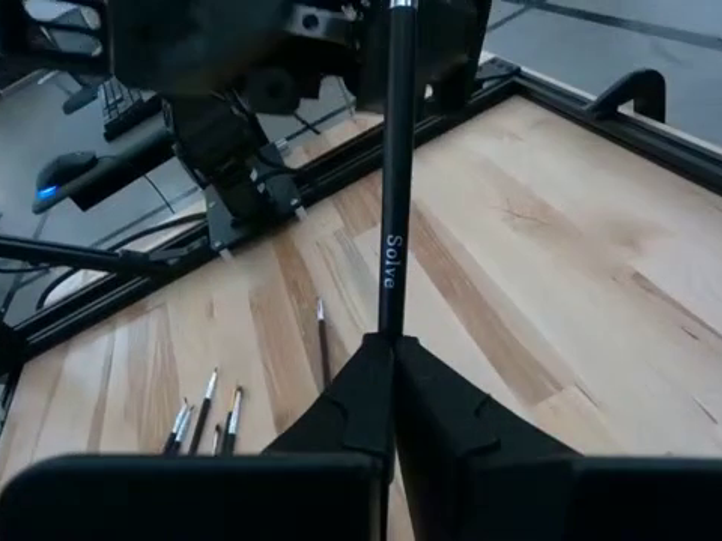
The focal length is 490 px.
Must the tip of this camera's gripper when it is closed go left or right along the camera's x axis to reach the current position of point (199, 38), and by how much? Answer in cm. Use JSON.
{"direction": "left", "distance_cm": 5.9}

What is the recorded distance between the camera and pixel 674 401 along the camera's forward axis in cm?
29.9

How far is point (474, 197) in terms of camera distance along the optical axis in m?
0.51

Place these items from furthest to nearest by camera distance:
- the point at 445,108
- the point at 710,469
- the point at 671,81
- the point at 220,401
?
1. the point at 671,81
2. the point at 220,401
3. the point at 445,108
4. the point at 710,469

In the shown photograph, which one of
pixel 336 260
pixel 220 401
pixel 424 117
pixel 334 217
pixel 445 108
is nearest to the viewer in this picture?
pixel 445 108

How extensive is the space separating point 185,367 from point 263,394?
11.5cm

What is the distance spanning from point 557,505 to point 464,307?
38.0cm

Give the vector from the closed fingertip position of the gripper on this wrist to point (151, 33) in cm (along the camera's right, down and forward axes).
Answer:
(-7.3, -9.3, 4.1)

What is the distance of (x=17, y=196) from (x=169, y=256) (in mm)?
3514

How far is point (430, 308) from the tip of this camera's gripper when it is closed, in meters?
0.32

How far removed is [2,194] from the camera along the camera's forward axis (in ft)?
11.31

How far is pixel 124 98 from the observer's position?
3.348 ft

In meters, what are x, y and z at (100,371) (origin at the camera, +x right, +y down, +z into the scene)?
(-0.297, 0.115, 0.541)

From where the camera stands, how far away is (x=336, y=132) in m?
0.72

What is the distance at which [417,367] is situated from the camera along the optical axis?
8.7cm

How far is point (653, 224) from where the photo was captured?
1.306 feet

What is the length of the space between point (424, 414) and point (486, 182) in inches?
18.69

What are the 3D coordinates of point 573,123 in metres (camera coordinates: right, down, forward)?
(0.229, -0.158, 0.533)

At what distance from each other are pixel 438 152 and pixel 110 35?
48.3 centimetres

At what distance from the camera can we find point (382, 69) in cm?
16.9

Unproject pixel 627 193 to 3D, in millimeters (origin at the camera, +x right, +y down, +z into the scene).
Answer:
(233, -68, 433)

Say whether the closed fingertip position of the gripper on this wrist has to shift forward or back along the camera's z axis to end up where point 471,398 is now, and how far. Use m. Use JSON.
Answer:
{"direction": "back", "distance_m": 0.035}

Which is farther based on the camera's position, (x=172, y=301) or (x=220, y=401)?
(x=172, y=301)

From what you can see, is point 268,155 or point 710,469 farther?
point 268,155

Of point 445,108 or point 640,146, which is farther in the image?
point 640,146

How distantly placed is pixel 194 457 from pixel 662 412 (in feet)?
1.09

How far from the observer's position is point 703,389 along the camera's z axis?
11.72 inches
